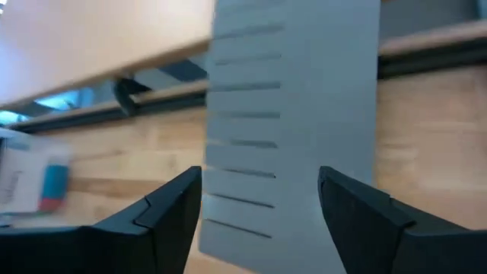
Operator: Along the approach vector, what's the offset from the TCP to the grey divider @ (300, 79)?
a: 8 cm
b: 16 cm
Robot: b
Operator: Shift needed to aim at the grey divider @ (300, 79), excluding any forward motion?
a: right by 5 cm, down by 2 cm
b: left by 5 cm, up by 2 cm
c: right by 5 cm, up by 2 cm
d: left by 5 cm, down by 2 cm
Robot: c
